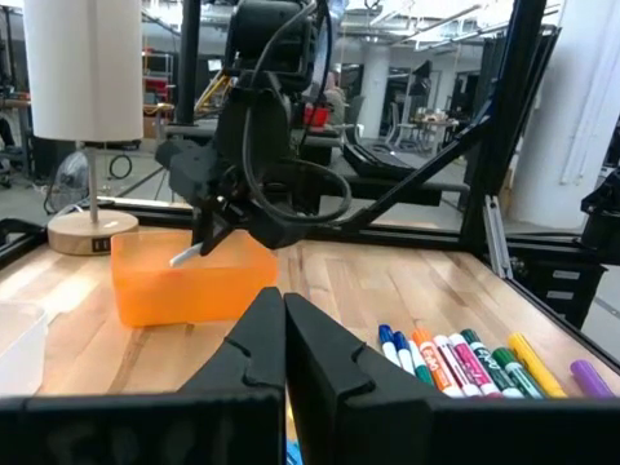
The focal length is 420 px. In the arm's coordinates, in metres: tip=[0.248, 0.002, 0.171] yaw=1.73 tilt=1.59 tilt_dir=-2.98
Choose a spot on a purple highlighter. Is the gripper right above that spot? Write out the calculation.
Purple highlighter: at (594, 386)
Going straight down, the gripper lands: below the image
Error right in the image ~ 0.283 m
Error up in the image ~ 0.184 m
Image right, in the arm's axes = (cos(yaw), sin(yaw)) = (cos(1.73), sin(1.73)) = (-0.159, 0.987)
Image up, in the arm's axes = (-sin(yaw), cos(yaw)) = (-0.987, -0.159)
Move = error right * image right + error up * image up = 0.283 * (-0.159, 0.987) + 0.184 * (-0.987, -0.159) = (-0.227, 0.250) m
Goal = tip + move = (0.248, 0.002) + (-0.227, 0.250) = (0.021, 0.252) m
Length of the move = sqrt((-0.227)**2 + 0.250**2) = 0.338 m
Lined up (within 0.02 m)? 0.338 >= 0.02, so no
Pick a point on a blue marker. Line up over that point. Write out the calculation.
Blue marker: at (404, 354)
Going straight down, the gripper lands: below the image
Error right in the image ~ 0.135 m
Error up in the image ~ 0.214 m
Image right, in the arm's axes = (cos(yaw), sin(yaw)) = (cos(1.73), sin(1.73)) = (-0.159, 0.987)
Image up, in the arm's axes = (-sin(yaw), cos(yaw)) = (-0.987, -0.159)
Move = error right * image right + error up * image up = 0.135 * (-0.159, 0.987) + 0.214 * (-0.987, -0.159) = (-0.233, 0.099) m
Goal = tip + move = (0.248, 0.002) + (-0.233, 0.099) = (0.015, 0.101) m
Length of the move = sqrt((-0.233)**2 + 0.099**2) = 0.253 m
Lined up to begin with (within 0.02 m)? 0.253 >= 0.02, so no
